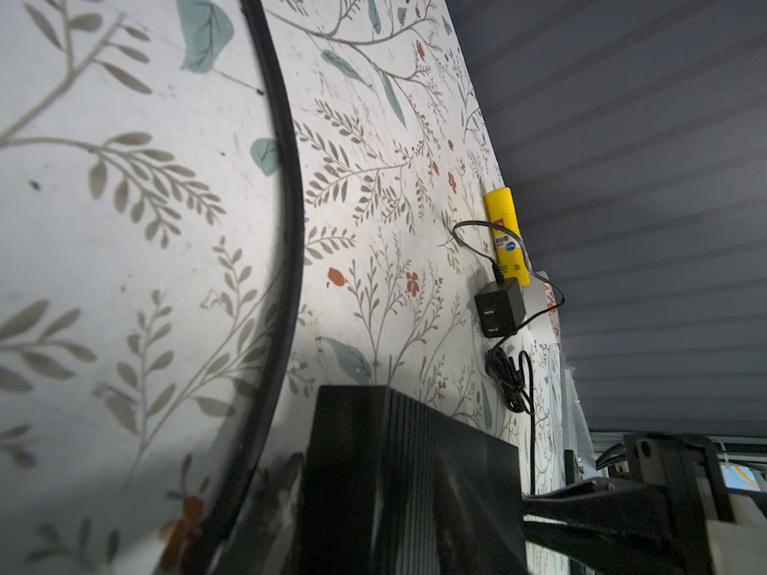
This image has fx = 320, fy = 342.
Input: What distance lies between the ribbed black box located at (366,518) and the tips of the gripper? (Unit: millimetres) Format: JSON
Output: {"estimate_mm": 12}
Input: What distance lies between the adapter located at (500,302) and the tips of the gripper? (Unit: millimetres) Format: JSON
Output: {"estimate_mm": 193}
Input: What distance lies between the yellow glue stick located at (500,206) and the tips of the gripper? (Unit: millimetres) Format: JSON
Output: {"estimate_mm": 302}
